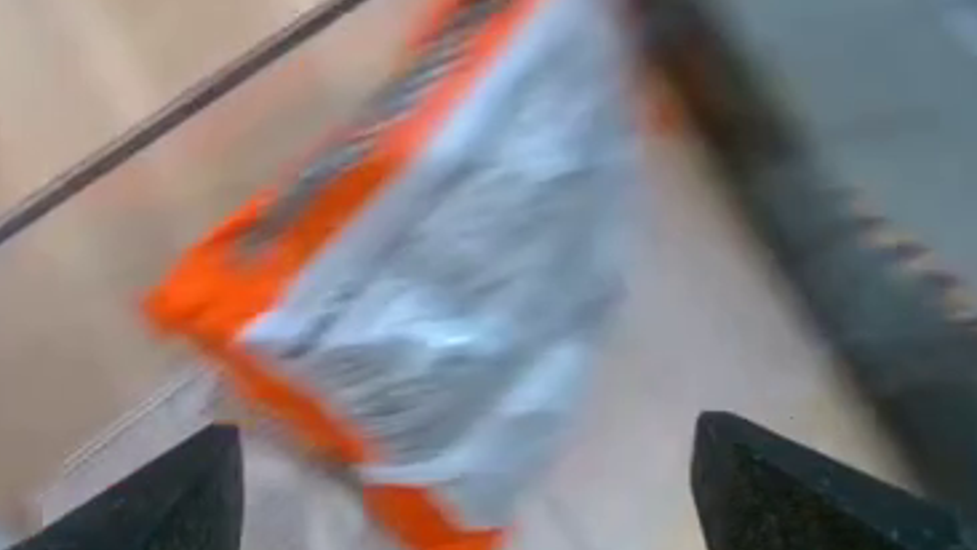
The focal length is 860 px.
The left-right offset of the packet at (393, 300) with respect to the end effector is 8 millimetres to the left.
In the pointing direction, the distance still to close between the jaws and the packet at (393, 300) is 76 millimetres.
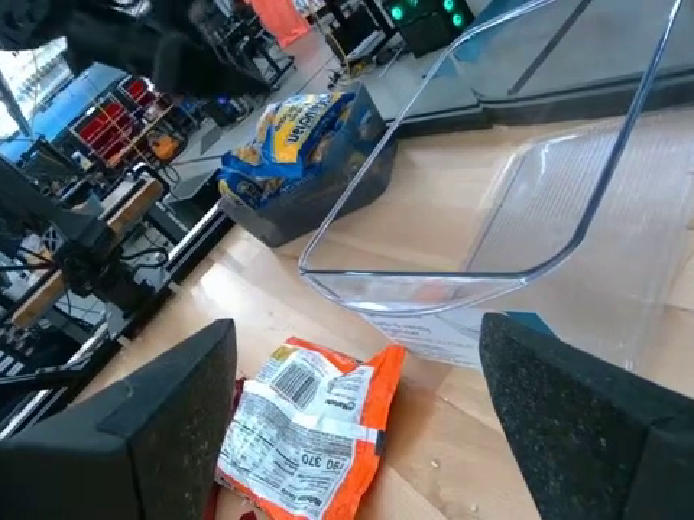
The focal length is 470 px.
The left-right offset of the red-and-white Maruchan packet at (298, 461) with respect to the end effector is 21 millimetres to the left.
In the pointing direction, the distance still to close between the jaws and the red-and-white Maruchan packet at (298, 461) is 118 millimetres.
